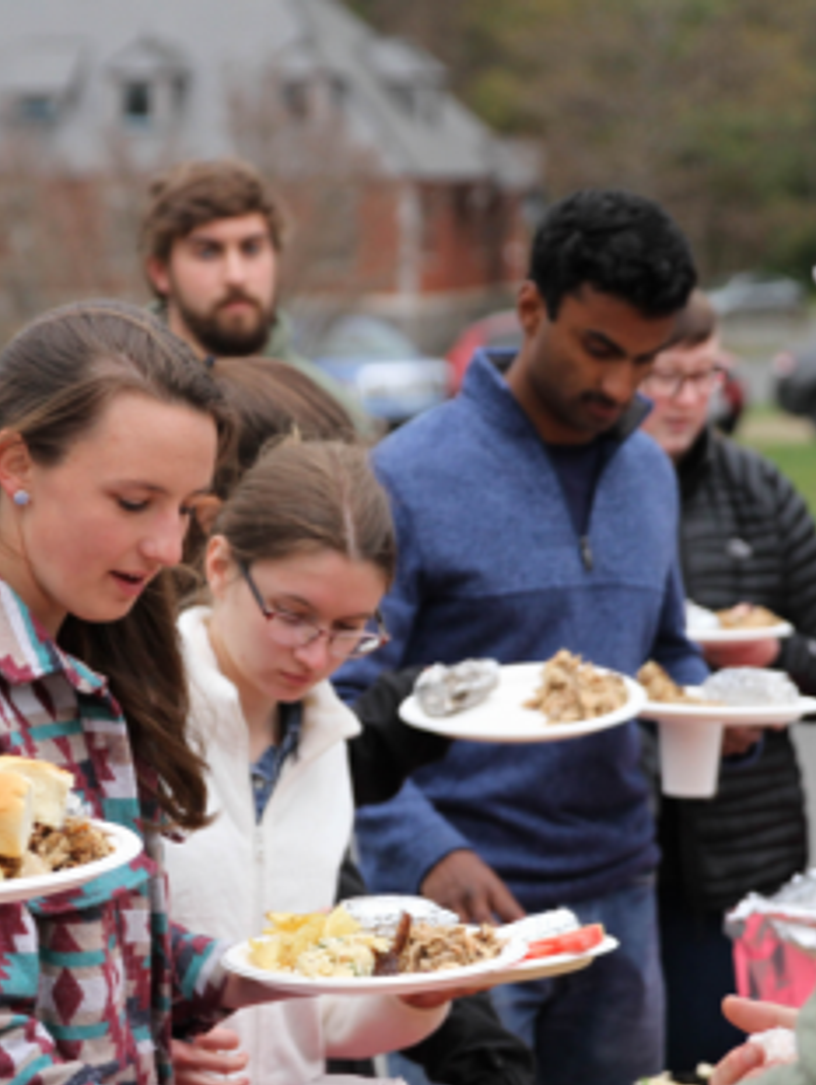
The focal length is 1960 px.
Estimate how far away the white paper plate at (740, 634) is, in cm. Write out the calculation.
Opposite edges: (686, 632), (792, 632)
True size ≈ 26.0 cm
Size in the image = 792 - 686 = 106 px
Depth = focal length · true size / size in the image = 1960 · 26.0 / 106 = 480.8 cm
